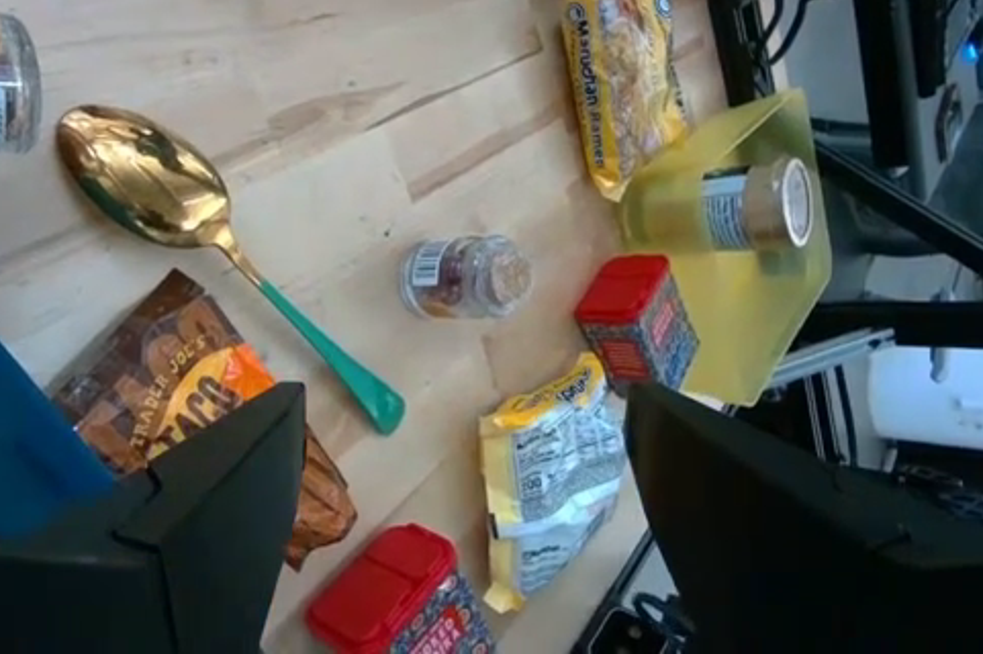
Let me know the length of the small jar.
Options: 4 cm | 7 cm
7 cm
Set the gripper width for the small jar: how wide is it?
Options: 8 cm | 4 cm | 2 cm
4 cm
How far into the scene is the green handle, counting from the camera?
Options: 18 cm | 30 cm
30 cm
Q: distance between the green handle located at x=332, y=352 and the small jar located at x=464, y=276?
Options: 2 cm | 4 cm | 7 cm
7 cm
